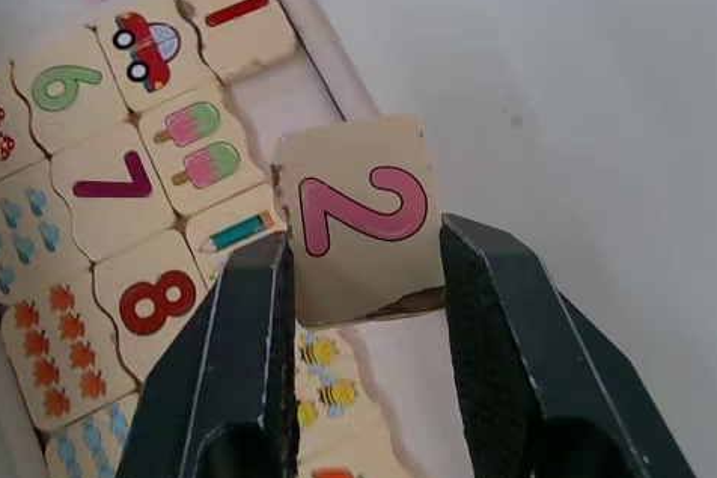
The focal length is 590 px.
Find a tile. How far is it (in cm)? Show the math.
Pixel: (106, 178)
Endpoints: (71, 210), (155, 172)
Apparent size = √((155 − 71)² + (210 − 172)²) = 92 px
Physical size ≈ 2.6 cm
Depth = focal length × physical size ÷ apparent size = 590 × 2.6 ÷ 92 = 16.7 cm
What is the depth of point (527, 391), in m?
0.062
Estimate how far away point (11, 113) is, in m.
0.176
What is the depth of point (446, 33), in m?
0.179
